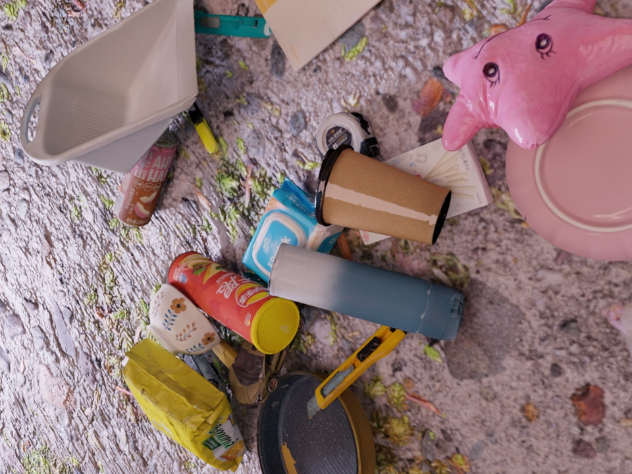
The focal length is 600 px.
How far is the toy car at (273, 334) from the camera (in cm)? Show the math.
Edges: (290, 300), (239, 402)
Physical size parallel to the image plane ≈ 15.0 cm
Apparent size = √((290 - 239)² + (402 - 300)²) = 114 px
Depth = focal length × physical size / apparent size = 600 × 15.0 / 114 = 78.9 cm
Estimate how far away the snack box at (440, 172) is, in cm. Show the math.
Edges: (359, 234), (491, 190)
Physical size parallel to the image plane ≈ 15.6 cm
Apparent size = √((491 - 359)² + (234 - 190)²) = 139 px
Depth = focal length × physical size / apparent size = 600 × 15.6 / 139 = 67.3 cm
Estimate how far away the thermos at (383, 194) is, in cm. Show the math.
Edges: (318, 182), (449, 205)
Physical size parallel to the image plane ≈ 14.3 cm
Apparent size = √((449 - 318)² + (205 - 182)²) = 133 px
Depth = focal length × physical size / apparent size = 600 × 14.3 / 133 = 64.5 cm
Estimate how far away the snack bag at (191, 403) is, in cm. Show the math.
Edges: (126, 361), (244, 453)
Physical size parallel to the image plane ≈ 21.4 cm
Apparent size = √((244 - 126)² + (453 - 361)²) = 150 px
Depth = focal length × physical size / apparent size = 600 × 21.4 / 150 = 85.6 cm
